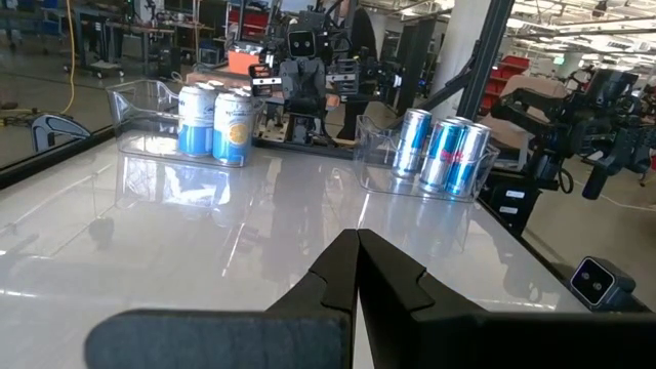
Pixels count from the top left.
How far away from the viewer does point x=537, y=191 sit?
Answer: 33.3 in
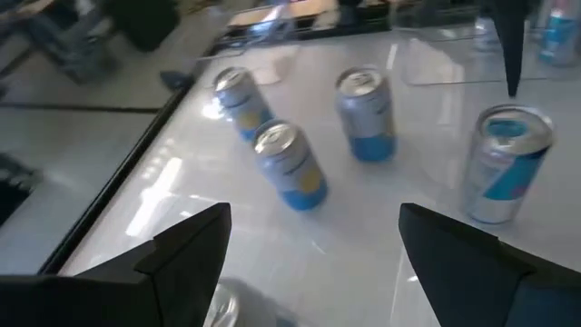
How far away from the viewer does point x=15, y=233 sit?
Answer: 79.0 in
